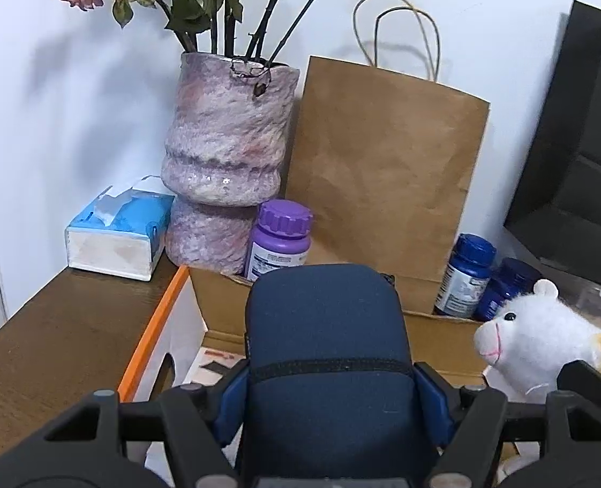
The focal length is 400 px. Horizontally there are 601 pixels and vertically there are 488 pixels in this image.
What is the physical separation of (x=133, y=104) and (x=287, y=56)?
8.60 inches

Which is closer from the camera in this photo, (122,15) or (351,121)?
(122,15)

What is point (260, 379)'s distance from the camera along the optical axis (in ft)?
0.411

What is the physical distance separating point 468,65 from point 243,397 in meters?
0.447

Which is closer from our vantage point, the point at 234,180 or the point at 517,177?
the point at 234,180

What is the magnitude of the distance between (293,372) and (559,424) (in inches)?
3.23

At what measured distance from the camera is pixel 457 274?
453mm

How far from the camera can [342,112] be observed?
1.321ft

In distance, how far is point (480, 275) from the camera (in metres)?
0.448

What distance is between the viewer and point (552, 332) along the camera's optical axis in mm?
150

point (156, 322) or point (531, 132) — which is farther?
point (531, 132)

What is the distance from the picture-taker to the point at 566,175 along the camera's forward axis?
0.345m

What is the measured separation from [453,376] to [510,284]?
6.50 inches

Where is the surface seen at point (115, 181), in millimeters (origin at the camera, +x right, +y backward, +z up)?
(-271, -536, 93)

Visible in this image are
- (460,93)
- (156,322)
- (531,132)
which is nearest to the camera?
(156,322)

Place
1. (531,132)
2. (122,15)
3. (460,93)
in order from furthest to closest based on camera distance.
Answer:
(531,132) > (460,93) > (122,15)

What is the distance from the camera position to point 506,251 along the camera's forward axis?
498 mm

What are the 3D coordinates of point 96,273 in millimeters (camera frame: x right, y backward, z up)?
(-226, -400, -29)

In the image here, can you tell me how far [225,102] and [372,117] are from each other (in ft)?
0.492

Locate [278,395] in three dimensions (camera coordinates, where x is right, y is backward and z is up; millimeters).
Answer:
(-8, -120, -48)

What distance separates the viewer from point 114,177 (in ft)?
1.750

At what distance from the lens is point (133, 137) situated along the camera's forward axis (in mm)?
506

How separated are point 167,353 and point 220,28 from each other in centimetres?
30.6
